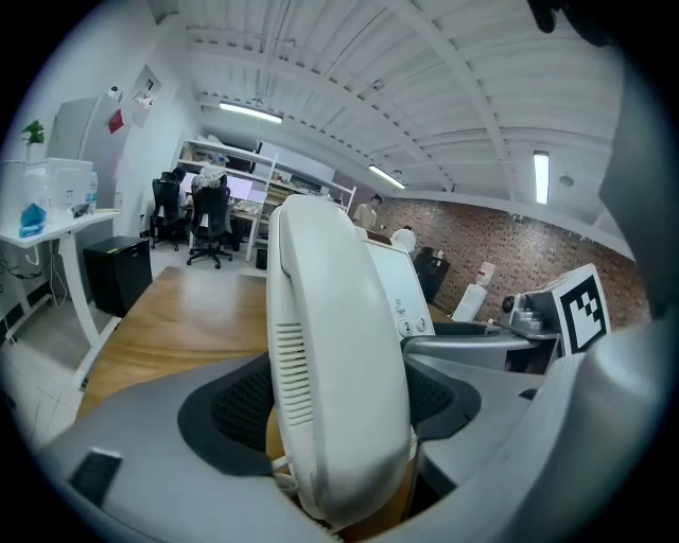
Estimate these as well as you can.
is the spot at (389, 176) closer than 7.2 m to the camera
Answer yes or no. Yes.
How far away does the spot at (268, 162) sit from the point where this was shot? No need to be exact. 2.8 m.
I want to know how far the spot at (268, 162) is from the spot at (468, 258). No need to be exact. 4.5 m.
Looking at this photo, is the spot at (468, 258) or the spot at (211, 282) farther from where the picture was taken? The spot at (468, 258).
Taking the spot at (401, 139) as the reference, how far behind it is the spot at (285, 175) in depth? No need to be exact. 1.7 m.
For this image, is the spot at (257, 349) less than 0.3 m away from the camera? Answer yes or no. Yes.
distance from the spot at (257, 349) to the spot at (211, 282)? No need to be exact. 0.2 m.
